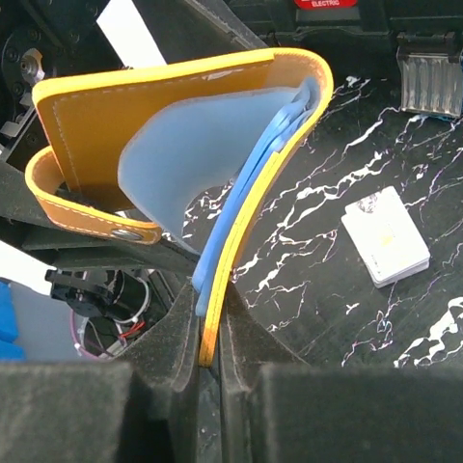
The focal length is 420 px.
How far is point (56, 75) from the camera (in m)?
0.178
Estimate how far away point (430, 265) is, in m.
0.404
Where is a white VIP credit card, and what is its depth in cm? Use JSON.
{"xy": [378, 222], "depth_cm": 42.9}
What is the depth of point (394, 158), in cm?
47.8
